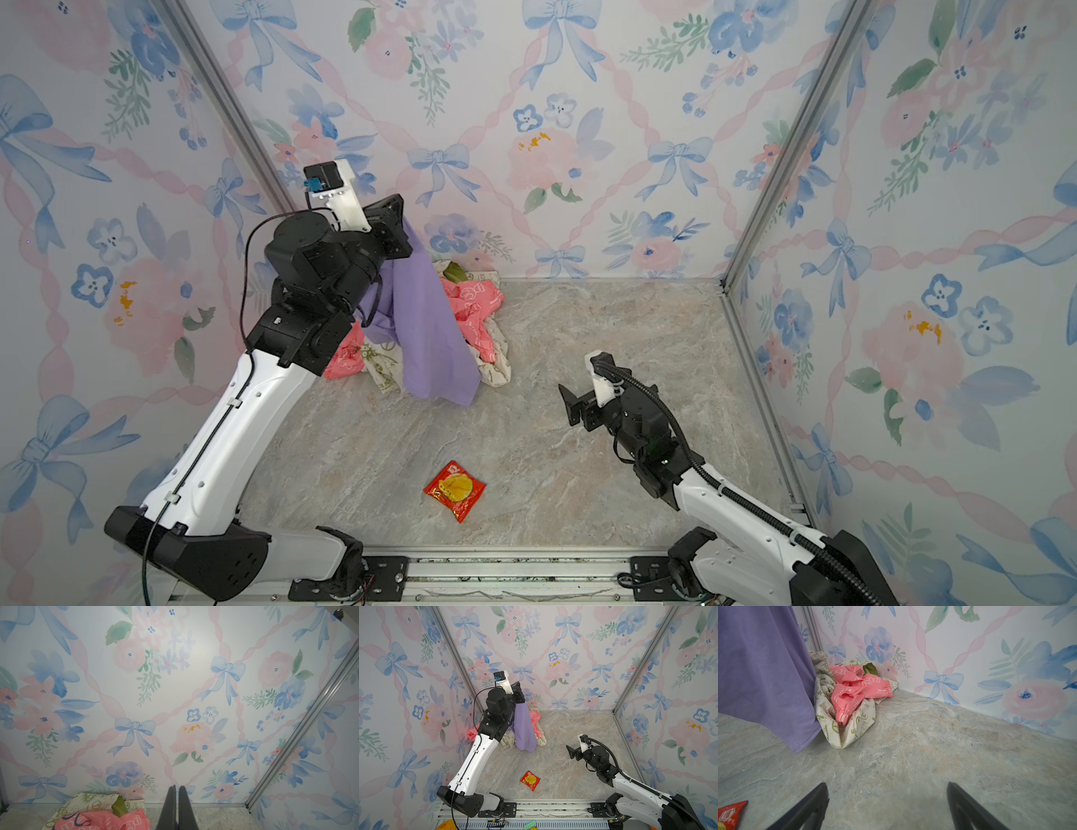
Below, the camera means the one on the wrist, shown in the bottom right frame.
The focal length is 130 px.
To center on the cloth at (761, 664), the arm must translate left.
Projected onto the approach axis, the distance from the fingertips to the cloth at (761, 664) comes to 16.6 centimetres.
